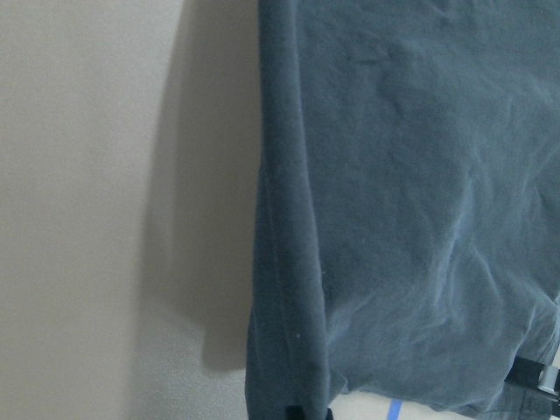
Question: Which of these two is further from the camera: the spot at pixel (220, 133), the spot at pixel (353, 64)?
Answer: spot at pixel (353, 64)

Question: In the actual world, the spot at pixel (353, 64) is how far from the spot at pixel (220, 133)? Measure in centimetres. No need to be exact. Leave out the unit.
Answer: 8

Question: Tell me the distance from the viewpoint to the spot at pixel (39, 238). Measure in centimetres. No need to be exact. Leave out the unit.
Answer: 15

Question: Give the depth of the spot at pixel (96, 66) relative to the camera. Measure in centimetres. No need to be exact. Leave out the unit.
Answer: 15

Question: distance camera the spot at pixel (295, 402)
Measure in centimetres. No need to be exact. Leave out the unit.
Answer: 16

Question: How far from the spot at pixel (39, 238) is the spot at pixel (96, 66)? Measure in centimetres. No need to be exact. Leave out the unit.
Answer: 7

